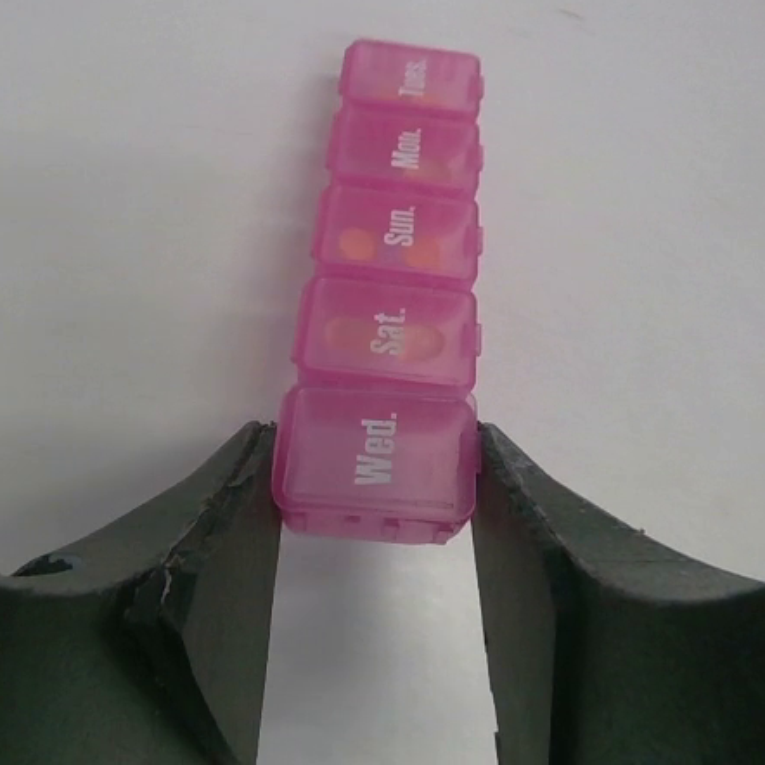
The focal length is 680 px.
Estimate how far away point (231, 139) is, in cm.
19.9
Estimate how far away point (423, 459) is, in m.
0.130
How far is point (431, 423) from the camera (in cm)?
13.4
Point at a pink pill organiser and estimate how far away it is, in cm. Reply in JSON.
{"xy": [374, 454], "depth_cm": 13.1}
